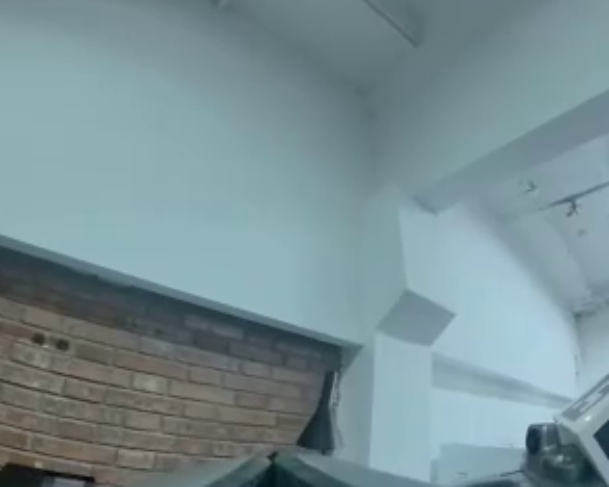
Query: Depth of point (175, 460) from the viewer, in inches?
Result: Measured from the camera, point (175, 460) is 30.1 in away.
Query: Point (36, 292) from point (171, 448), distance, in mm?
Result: The distance of point (36, 292) from point (171, 448) is about 641 mm.
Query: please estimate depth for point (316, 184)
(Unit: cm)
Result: The distance between the lens and point (316, 184) is 145.2 cm.
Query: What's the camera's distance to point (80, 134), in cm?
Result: From the lens, point (80, 134) is about 85.8 cm away.
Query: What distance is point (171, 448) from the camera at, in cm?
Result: The range from the camera to point (171, 448) is 77.4 cm.
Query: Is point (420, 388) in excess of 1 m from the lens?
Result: Yes.
